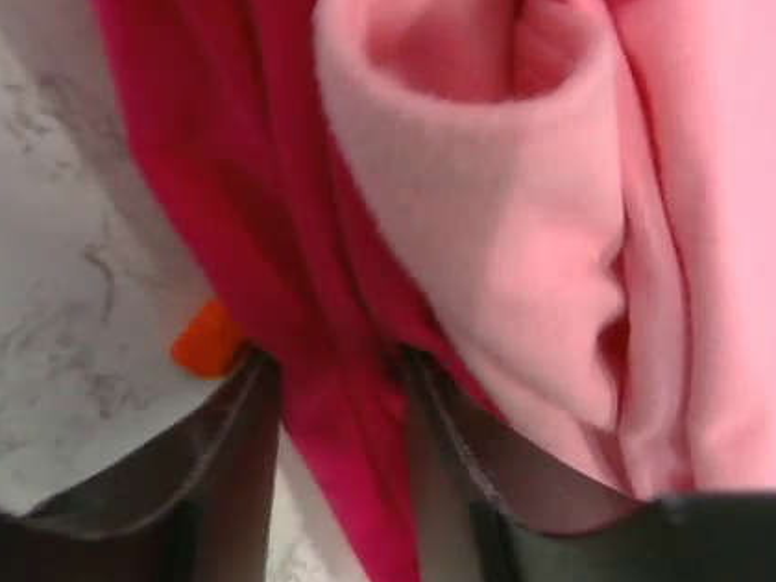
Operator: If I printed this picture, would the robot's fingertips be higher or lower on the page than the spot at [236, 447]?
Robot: higher
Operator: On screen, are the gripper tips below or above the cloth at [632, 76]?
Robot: below
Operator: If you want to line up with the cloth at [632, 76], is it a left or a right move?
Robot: right
